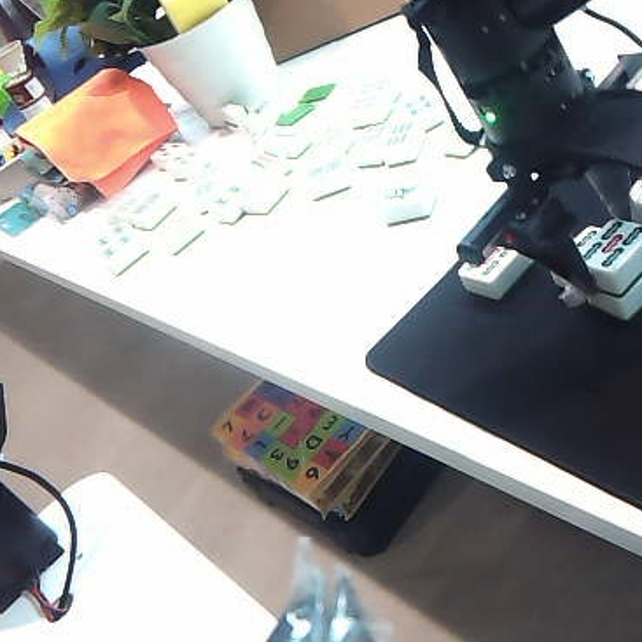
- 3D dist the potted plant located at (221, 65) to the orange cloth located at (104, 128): 6.7 inches
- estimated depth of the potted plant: 37.7 inches
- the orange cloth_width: 6.1 inches
